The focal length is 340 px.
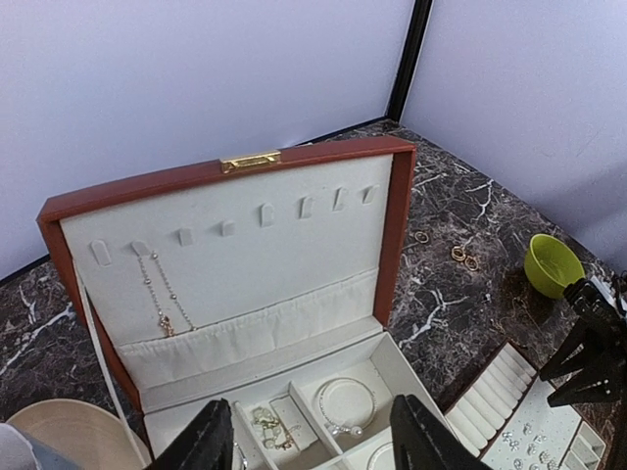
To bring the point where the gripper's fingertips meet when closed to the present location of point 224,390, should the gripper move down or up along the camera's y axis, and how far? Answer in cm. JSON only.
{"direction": "down", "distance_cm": 6.7}

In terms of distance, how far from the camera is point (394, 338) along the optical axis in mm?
359

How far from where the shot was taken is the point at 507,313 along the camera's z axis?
1.303 feet

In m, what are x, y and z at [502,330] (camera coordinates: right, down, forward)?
(0.257, 0.123, 0.376)

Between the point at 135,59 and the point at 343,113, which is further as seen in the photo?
the point at 343,113

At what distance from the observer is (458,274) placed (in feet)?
1.440

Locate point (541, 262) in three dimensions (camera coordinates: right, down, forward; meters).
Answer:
(0.387, 0.043, 0.457)

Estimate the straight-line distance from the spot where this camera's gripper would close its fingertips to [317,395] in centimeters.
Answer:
22.7

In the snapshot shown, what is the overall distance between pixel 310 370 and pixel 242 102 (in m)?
0.412

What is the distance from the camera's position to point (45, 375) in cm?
26.2

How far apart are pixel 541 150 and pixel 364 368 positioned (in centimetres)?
62.2

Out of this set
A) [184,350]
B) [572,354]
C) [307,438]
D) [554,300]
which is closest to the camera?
[184,350]

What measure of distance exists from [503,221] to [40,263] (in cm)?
75.1

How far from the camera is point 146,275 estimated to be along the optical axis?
188 millimetres

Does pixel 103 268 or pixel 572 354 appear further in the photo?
pixel 572 354

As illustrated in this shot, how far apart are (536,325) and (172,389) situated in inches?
17.94

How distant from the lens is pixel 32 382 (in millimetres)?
252

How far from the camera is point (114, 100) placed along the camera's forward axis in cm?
34.8

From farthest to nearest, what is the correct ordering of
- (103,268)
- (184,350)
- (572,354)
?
(572,354)
(184,350)
(103,268)

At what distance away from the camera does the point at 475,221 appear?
53.2 cm

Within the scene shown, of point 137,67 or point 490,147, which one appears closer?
point 137,67

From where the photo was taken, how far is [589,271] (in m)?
0.482

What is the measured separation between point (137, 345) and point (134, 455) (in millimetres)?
114

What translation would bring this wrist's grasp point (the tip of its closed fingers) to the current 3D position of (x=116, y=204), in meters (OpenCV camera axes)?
(-0.099, -0.071, 0.060)

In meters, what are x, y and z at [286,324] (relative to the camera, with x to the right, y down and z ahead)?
(-0.015, 0.069, 0.259)

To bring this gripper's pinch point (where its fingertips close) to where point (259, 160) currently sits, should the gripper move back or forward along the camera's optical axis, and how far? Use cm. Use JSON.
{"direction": "forward", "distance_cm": 7.9}

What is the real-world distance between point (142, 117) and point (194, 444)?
0.432 m
